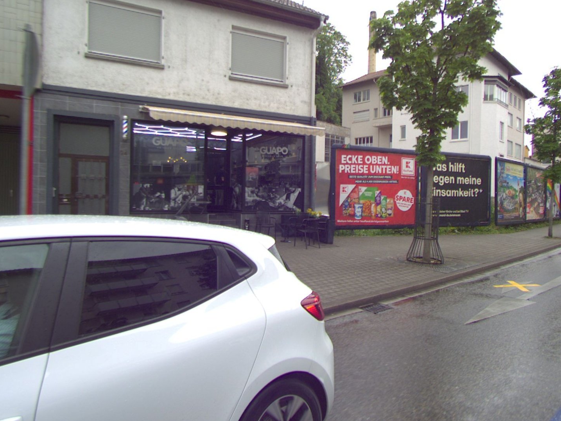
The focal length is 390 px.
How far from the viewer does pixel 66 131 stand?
10041 mm

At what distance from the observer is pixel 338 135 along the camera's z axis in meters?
58.0

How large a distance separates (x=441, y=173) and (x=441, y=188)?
2.07 ft

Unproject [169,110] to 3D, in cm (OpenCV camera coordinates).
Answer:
(-265, -230, 921)

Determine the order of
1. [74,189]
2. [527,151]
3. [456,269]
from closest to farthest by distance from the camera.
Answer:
1. [456,269]
2. [74,189]
3. [527,151]

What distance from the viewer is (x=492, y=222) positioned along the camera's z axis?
1752 centimetres

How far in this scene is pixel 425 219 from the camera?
921 centimetres

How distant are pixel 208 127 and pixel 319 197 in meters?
4.32

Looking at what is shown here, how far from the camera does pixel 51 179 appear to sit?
9.60 m

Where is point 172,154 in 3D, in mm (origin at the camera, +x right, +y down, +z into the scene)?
(-4773, -2373, 17035)

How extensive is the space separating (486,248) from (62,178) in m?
11.9

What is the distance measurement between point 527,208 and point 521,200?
87 cm

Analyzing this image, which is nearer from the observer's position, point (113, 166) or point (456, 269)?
point (456, 269)

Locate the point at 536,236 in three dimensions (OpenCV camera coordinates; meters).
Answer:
(9.59, 0.95, 14.75)

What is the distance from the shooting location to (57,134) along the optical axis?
386 inches

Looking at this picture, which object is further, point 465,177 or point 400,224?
point 465,177

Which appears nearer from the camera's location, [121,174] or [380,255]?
[380,255]

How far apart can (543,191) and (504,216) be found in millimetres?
6216

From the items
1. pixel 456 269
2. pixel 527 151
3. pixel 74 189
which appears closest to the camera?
pixel 456 269

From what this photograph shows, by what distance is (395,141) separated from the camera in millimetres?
50369

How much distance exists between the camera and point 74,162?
1016 cm

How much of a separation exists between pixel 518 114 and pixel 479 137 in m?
23.1

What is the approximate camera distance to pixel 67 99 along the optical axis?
9.69 meters
